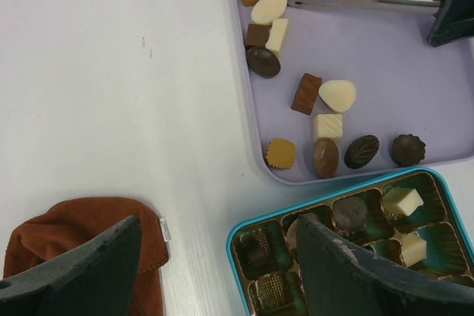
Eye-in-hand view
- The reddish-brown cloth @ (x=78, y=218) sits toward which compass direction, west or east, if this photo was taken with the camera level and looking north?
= west
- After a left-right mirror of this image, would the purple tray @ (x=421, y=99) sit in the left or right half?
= left
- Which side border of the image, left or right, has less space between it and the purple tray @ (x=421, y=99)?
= right
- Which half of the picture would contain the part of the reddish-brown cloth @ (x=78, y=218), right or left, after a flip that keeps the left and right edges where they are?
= left
